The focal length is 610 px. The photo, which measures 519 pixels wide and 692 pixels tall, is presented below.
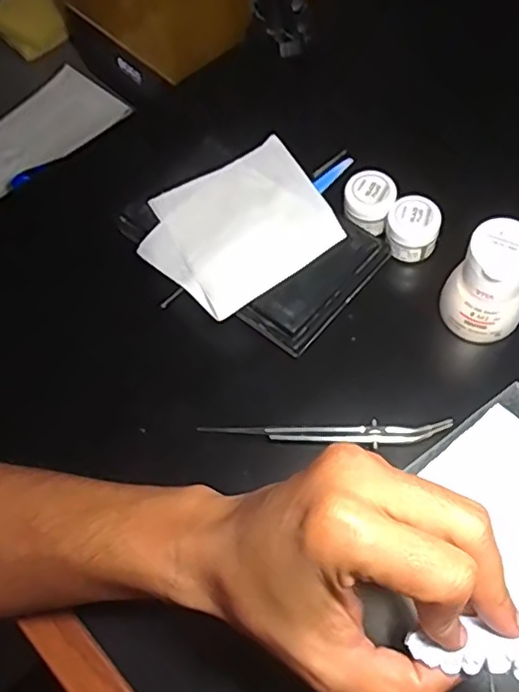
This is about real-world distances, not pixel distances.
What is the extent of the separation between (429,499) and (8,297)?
1.315 ft

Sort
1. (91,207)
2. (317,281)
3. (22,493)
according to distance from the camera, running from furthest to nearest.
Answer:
1. (91,207)
2. (317,281)
3. (22,493)

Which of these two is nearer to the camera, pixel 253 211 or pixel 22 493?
pixel 22 493

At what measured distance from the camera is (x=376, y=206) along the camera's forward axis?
0.398 meters

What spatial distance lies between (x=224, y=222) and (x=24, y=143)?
0.477 meters

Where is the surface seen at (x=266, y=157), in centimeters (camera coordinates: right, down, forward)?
(0.7, -12.1, 42.7)

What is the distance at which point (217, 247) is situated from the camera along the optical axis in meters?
0.396

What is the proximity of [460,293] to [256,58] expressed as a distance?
275 millimetres

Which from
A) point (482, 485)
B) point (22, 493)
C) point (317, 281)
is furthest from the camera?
point (317, 281)

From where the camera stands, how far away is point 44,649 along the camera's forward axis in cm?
30.5

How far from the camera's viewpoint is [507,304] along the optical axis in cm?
34.6

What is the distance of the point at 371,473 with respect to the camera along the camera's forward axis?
208 millimetres

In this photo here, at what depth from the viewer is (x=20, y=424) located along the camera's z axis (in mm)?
557

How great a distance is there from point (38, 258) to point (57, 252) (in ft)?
0.047

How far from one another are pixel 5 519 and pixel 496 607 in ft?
0.689

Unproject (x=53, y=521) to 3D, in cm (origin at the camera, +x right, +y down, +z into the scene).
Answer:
(-8.8, 7.7, 26.6)

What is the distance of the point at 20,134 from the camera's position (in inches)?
30.90

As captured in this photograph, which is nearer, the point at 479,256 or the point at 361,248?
the point at 479,256

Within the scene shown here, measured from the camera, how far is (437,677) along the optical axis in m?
0.209

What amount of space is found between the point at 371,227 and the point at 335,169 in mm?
45

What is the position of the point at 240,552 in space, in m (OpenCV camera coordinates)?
(-0.007, 0.079, 0.226)

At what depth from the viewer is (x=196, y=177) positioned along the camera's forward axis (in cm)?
42.4

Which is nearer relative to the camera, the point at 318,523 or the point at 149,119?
the point at 318,523
